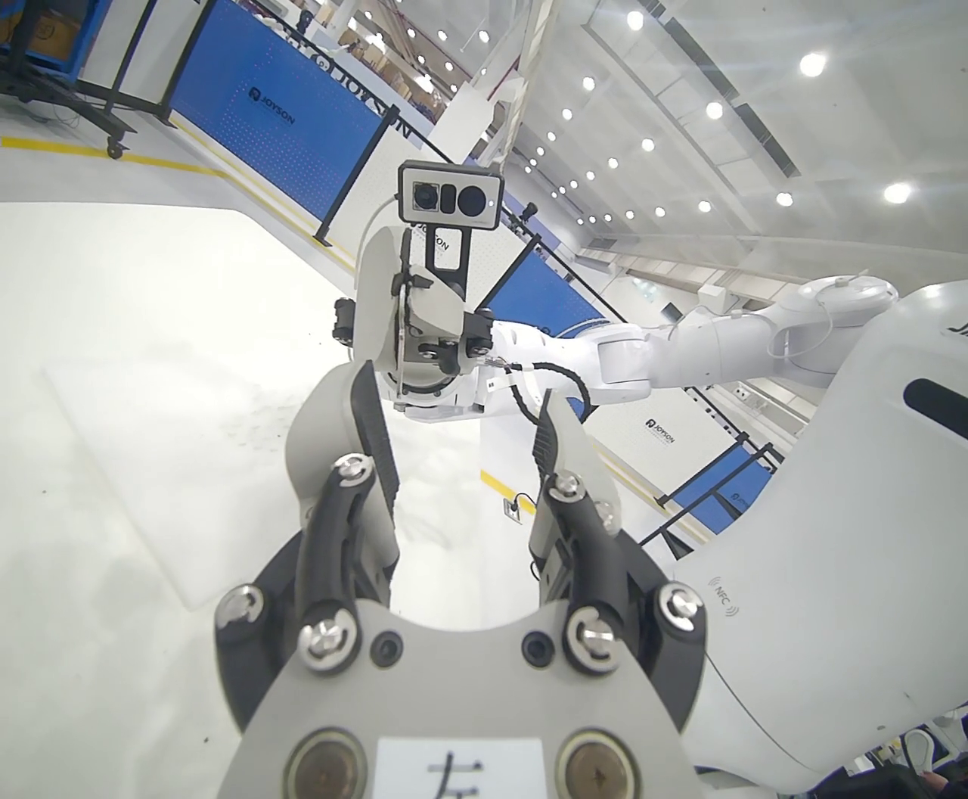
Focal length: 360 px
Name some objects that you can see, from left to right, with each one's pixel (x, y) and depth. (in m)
- translucent white sheet: [191, 446]; 0.268 m
- blue partition panel: [242, 84]; 2.618 m
- white partition panel: [492, 253]; 3.113 m
- blue partition panel: [535, 295]; 3.247 m
- white partition panel: [665, 436]; 3.636 m

